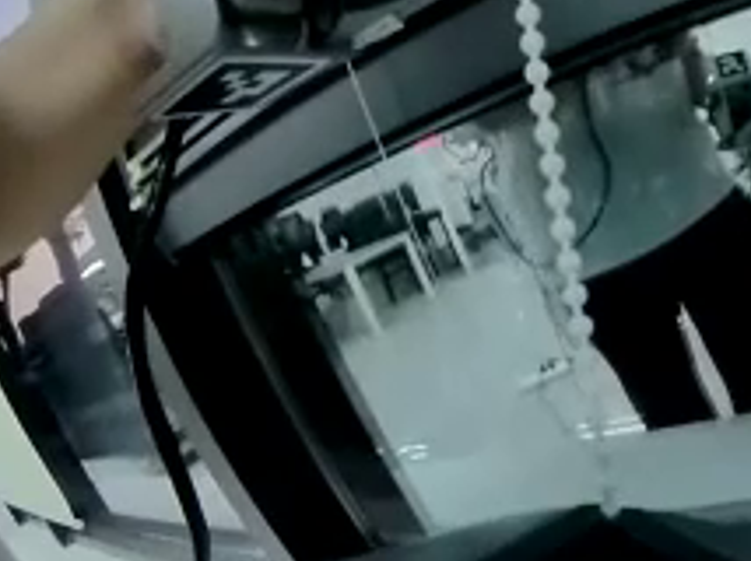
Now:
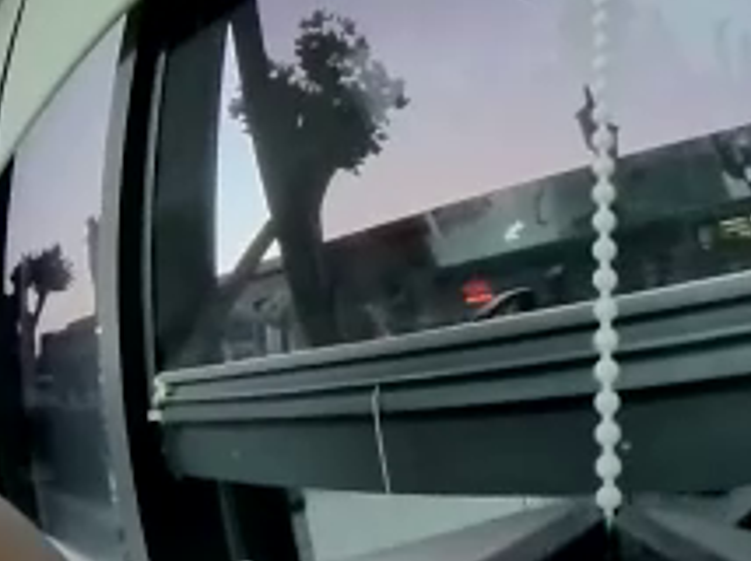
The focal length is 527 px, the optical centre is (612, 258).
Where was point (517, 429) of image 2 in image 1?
[475, 15]
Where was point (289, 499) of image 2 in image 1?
[286, 265]
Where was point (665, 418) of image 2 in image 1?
out of view
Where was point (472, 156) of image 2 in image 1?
out of view
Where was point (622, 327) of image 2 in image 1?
out of view
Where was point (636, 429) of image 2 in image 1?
out of view
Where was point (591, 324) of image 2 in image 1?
out of view
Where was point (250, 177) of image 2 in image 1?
out of view
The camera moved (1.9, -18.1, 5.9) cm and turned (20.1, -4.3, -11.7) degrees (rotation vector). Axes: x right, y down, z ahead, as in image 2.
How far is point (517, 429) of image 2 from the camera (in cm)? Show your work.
Match in image 1: (475, 15)
Lens distortion: too large to triangulate
Estimated depth ≈ 36.5 cm
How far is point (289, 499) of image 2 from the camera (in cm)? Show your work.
Match in image 1: (286, 265)
Lens distortion: too large to triangulate
Estimated depth ≈ 65.9 cm
